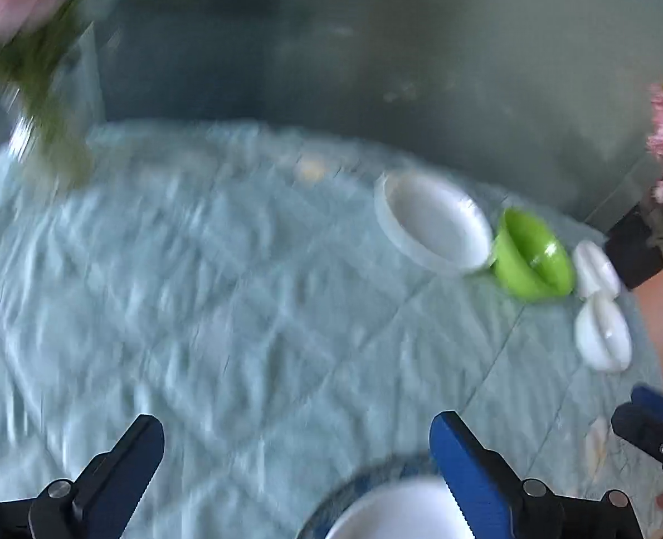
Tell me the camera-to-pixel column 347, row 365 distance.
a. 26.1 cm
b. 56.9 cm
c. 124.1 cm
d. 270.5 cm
a
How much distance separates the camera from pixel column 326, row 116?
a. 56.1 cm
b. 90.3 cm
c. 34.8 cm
a
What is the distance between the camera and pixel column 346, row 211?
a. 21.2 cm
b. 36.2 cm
b
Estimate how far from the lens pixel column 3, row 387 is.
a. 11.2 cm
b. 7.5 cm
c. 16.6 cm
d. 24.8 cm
c
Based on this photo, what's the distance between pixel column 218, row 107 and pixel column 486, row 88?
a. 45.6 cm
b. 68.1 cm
a
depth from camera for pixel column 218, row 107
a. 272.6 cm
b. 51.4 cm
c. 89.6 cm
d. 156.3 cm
b
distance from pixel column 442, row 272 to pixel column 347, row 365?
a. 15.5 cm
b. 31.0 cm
a
